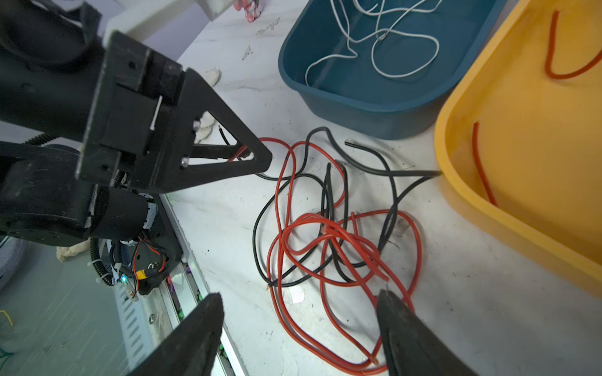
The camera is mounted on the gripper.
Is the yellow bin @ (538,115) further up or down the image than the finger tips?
up
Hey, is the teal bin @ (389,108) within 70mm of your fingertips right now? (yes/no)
no
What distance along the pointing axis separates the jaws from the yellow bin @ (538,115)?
106mm
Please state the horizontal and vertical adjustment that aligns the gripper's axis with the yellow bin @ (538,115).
right: 191mm, up: 56mm
